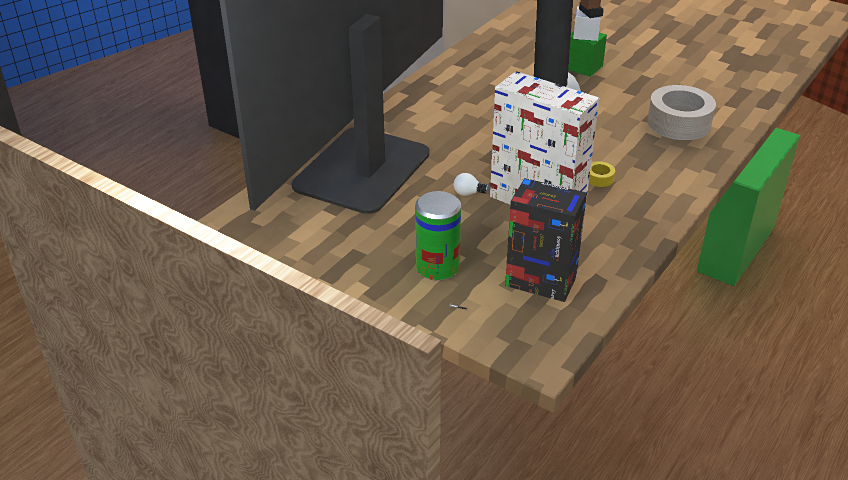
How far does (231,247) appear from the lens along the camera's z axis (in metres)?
0.947

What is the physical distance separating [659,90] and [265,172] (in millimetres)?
797

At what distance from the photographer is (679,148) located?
5.578ft

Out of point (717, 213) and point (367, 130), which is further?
point (717, 213)

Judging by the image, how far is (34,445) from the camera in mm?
2313

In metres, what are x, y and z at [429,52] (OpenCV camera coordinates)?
(0.014, -0.493, 2.513)

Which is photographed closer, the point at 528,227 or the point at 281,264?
the point at 281,264

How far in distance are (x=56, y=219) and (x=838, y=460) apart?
1.902 m

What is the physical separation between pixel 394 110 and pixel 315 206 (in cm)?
32.9

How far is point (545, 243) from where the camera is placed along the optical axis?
1332mm

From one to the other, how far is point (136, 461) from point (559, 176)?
75.9 centimetres

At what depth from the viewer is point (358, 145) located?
158.4cm

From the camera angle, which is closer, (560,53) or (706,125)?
(560,53)

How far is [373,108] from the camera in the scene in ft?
5.094

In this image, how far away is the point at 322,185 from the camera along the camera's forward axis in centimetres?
159.7

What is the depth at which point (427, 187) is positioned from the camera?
5.279 feet

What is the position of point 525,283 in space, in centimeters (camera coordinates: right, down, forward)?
(14.8, 6.3, 139.1)
